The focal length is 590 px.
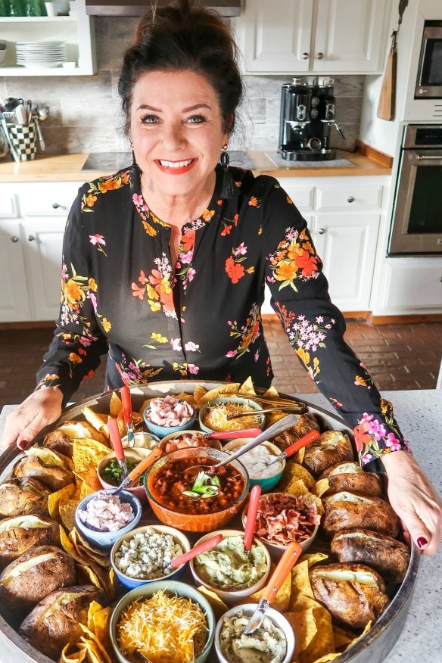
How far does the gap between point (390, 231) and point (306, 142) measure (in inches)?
29.9

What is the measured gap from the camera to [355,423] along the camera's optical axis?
1.17m

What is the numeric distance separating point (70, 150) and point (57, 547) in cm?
351

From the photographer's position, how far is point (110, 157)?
12.6 ft

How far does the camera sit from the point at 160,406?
1281 millimetres

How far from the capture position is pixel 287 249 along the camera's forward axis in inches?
55.3

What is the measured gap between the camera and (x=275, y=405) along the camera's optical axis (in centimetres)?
131

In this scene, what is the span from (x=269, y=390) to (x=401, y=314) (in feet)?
9.30

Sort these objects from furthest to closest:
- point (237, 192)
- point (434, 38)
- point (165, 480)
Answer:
point (434, 38), point (237, 192), point (165, 480)

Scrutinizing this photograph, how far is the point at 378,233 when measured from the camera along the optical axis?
12.3 ft

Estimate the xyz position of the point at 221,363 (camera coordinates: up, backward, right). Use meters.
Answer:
(-0.08, -1.54, 0.00)

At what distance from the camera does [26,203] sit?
342 centimetres

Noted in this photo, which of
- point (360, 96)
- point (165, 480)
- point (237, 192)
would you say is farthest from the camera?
point (360, 96)

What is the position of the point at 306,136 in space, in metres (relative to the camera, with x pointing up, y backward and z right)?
(1.21, -3.74, 0.53)

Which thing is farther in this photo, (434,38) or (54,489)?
(434,38)

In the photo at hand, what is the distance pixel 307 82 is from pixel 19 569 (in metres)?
3.61

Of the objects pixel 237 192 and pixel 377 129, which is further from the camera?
pixel 377 129

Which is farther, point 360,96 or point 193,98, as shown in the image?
point 360,96

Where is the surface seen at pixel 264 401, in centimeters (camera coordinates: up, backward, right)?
(-16, -132, 10)

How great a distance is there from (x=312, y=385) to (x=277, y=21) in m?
2.08

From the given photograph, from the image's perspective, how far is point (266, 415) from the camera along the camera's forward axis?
1.28 m

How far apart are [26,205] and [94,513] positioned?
279 cm

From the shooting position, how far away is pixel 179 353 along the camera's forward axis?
1.52 metres
